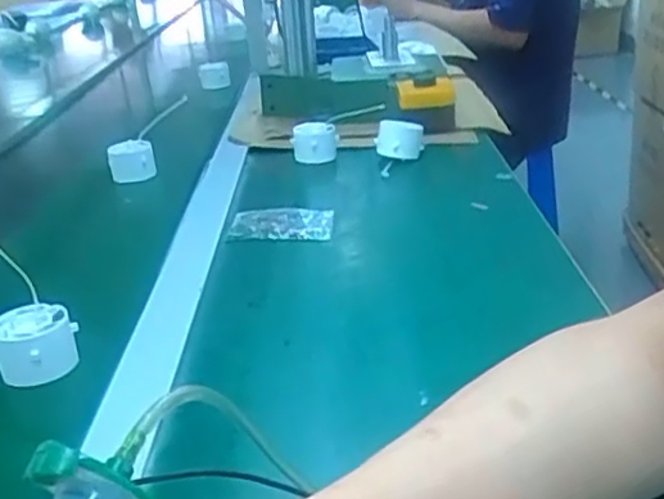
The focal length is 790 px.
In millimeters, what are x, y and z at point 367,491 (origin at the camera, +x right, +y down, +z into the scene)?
(15, 98, 318)

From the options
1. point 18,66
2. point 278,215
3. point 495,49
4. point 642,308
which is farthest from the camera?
point 18,66

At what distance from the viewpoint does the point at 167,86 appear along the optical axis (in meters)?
2.007

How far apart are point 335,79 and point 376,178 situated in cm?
23.4

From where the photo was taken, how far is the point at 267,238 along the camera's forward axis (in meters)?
0.708

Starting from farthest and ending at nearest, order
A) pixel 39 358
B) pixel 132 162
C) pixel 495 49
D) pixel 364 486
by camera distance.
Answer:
pixel 495 49
pixel 132 162
pixel 39 358
pixel 364 486

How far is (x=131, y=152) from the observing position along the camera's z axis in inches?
35.35

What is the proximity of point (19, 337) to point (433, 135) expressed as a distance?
56.1 cm

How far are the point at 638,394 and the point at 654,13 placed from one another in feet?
6.182

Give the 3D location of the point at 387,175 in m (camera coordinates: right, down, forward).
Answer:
(0.059, -0.079, 0.842)

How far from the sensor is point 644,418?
35.5 centimetres

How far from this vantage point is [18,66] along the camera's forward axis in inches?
78.04

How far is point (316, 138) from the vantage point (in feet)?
2.937

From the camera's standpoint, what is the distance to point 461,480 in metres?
0.324

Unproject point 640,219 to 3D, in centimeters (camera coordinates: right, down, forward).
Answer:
(83.4, -8.2, 212.3)

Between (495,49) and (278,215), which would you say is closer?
(278,215)

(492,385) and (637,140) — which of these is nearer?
(492,385)

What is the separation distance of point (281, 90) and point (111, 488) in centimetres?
85.5

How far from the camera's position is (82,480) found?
247 mm

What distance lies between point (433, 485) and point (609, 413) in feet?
0.302

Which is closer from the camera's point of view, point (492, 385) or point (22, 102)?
point (492, 385)

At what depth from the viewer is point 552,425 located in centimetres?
34.5

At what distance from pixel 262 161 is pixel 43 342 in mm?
443
